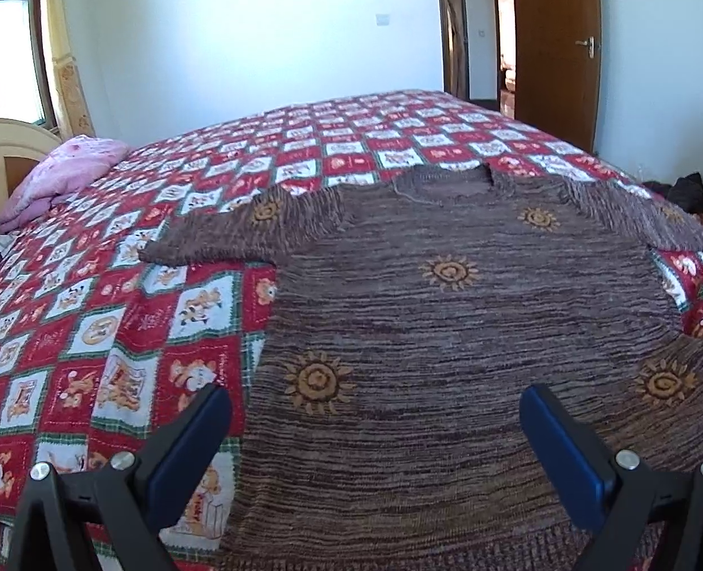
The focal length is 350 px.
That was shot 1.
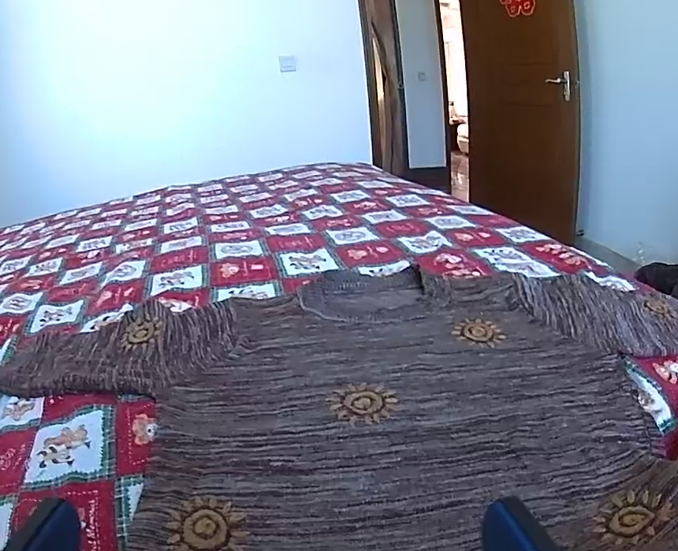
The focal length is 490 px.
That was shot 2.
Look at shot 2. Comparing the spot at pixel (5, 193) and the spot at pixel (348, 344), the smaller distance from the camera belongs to the spot at pixel (348, 344).
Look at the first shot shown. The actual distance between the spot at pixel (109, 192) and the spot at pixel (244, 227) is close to 70.2 centimetres.
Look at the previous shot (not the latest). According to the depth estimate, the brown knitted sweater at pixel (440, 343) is 26.0 centimetres from the camera.
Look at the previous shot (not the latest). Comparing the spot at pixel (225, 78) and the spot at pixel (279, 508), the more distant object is the spot at pixel (225, 78).
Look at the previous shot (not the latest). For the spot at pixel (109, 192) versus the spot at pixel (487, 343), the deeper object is the spot at pixel (109, 192).
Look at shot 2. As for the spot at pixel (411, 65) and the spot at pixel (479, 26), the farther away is the spot at pixel (411, 65).
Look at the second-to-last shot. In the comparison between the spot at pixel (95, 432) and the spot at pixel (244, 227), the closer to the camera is the spot at pixel (95, 432).
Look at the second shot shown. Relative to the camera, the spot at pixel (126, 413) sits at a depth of 36.8 centimetres.
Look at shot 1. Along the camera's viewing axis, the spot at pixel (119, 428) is 21.4 centimetres out.
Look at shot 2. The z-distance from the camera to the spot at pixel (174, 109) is 228.0 centimetres.
